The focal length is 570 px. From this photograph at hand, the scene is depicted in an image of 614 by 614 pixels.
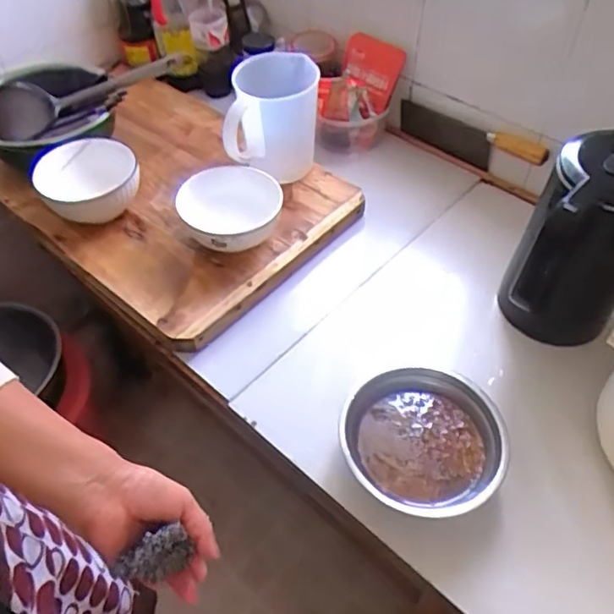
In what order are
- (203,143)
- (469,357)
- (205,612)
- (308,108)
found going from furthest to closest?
(205,612), (203,143), (308,108), (469,357)

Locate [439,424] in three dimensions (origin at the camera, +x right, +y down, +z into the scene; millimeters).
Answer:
(159, 141, 688)

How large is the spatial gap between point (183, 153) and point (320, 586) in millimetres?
939

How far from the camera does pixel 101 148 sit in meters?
0.873

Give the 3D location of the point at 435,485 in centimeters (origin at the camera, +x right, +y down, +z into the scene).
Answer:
(14.3, 19.9, 64.0)

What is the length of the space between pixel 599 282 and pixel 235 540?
3.171 ft

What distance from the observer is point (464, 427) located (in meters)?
0.687

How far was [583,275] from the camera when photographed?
0.727m

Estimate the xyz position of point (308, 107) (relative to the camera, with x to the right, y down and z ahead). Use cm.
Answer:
(0.2, -30.7, 88.2)

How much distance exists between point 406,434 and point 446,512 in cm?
11.3

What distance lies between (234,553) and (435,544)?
823 mm

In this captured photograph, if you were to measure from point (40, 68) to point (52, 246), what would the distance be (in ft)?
1.311

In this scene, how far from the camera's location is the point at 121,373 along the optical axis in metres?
1.511

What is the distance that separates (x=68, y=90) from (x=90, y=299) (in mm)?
604

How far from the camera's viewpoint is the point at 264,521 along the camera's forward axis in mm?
1315

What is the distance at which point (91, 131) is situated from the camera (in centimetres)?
96.5

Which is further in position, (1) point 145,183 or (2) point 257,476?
(2) point 257,476

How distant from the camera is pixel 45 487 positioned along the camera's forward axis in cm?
43.1

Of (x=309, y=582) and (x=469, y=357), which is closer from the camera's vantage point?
(x=469, y=357)

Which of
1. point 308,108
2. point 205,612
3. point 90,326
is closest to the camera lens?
point 308,108

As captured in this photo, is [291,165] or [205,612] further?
[205,612]

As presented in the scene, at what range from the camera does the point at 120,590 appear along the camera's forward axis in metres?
0.738

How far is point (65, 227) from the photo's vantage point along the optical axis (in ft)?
2.918
